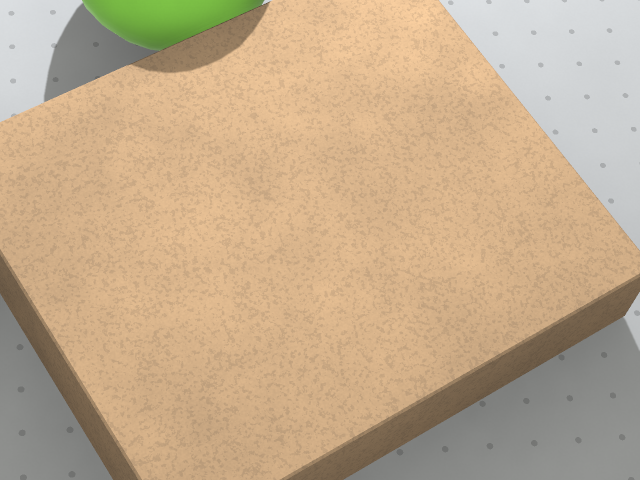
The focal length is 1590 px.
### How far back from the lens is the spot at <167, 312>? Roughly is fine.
50 centimetres or so.

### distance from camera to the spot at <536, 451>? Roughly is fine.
Maybe 53 centimetres.

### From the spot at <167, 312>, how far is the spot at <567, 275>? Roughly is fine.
Looks like 13 centimetres.

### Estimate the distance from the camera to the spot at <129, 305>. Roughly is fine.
50 centimetres from the camera.

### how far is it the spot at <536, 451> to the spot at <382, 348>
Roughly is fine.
About 7 centimetres apart.

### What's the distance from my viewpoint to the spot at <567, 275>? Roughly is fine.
Estimated at 52 centimetres.

